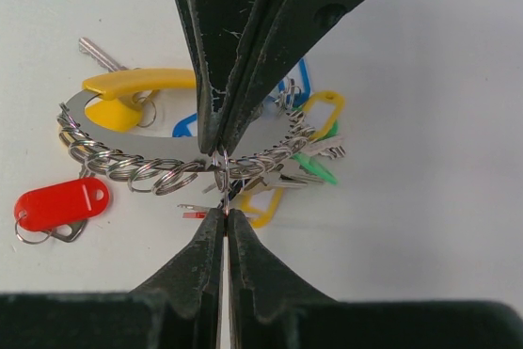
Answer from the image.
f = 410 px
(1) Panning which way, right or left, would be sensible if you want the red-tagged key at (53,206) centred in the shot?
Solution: left
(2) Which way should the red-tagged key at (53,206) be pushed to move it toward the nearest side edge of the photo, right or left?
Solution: left
